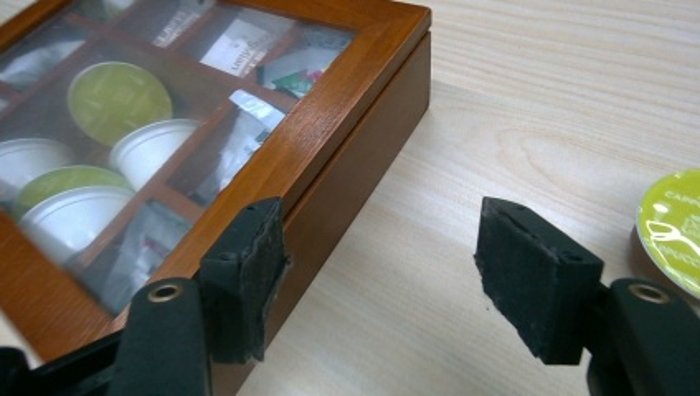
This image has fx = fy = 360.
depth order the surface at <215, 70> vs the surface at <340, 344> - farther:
The surface at <215, 70>.
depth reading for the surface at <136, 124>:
17.9 centimetres.
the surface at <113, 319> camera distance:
11.6 centimetres.
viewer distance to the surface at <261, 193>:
12.9 centimetres.
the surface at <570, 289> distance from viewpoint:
6.8 centimetres.
